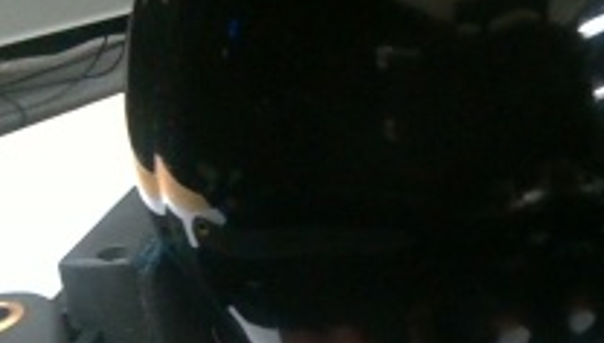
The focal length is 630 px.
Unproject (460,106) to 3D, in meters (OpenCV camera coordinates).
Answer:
(0.014, -0.006, 0.055)

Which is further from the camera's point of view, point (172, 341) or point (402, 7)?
point (172, 341)

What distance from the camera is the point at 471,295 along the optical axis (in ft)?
0.20

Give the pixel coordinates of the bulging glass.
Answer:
(471, 158)

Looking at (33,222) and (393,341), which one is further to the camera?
(33,222)

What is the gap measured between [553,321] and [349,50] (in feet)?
0.11

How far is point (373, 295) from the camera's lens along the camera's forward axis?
0.06m

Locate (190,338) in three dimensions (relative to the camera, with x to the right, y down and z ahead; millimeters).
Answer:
(-16, 24, 92)

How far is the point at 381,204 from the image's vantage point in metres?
0.06

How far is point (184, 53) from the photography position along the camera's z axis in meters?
0.07

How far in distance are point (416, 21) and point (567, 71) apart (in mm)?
14

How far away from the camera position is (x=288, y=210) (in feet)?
0.21

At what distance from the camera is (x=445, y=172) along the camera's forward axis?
57 millimetres

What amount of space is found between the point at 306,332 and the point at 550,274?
27 millimetres

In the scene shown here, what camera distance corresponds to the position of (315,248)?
0.06 metres

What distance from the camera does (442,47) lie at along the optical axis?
5.4cm

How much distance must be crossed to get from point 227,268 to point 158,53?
2.4 cm
